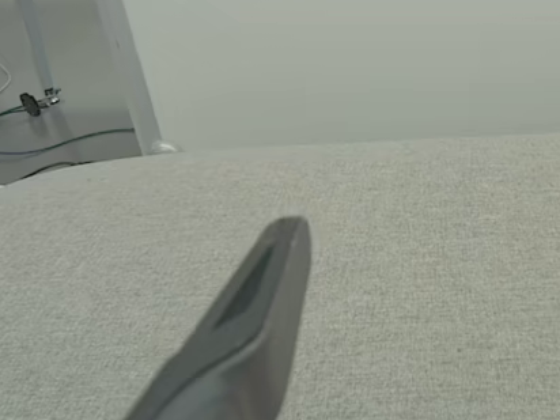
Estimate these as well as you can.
The surface at <559, 16> or the surface at <479, 340>: which one is nearer the camera? -> surface at <479, 340>
Give the depth of the surface at <466, 400> relative to the camera. Answer in meters. Number only. -> 0.252
Length of the straight line joining the surface at <239, 237> and the surface at <559, 16>? Answer in meters. Number only. -> 0.411
I want to know how far the surface at <510, 364> is from the surface at <466, 400>. Answer in meters. Number only. -> 0.025
How far off is the surface at <84, 68> from whoever took this picture? Answer in meters. Number only. -> 1.902
Next: the surface at <510, 364> or the surface at <68, 396>, which is closer to the camera? -> surface at <510, 364>
